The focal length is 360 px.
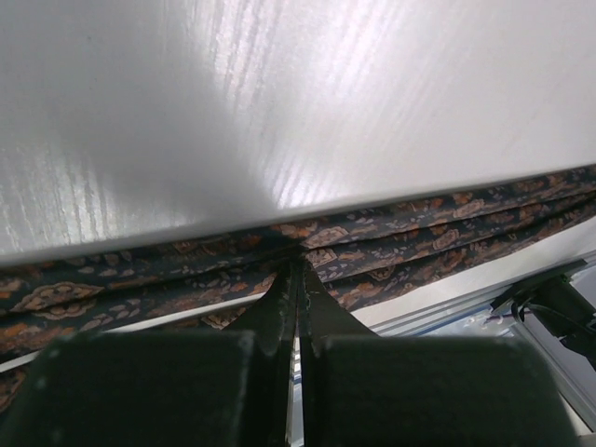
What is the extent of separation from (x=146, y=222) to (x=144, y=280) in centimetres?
2.3

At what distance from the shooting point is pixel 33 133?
2.72 inches

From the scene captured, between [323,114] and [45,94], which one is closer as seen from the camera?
[45,94]

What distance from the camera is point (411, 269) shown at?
21.5 centimetres

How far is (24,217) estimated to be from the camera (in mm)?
82

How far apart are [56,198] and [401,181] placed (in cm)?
11.4

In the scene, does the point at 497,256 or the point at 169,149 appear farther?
the point at 497,256

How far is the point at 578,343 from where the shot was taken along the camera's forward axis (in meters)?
0.444

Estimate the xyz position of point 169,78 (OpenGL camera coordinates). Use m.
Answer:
(-0.026, 0.029, -0.073)

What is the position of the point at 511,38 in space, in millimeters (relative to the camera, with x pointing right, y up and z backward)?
(64, 55, -108)

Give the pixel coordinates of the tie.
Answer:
(391, 237)

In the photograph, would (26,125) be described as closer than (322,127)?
Yes

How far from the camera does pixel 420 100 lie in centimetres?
11.2

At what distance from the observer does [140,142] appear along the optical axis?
0.081 m

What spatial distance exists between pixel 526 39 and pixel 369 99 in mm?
57

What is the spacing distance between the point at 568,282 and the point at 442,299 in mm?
284

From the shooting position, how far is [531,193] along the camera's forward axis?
0.697ft

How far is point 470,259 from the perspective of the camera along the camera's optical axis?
246 millimetres
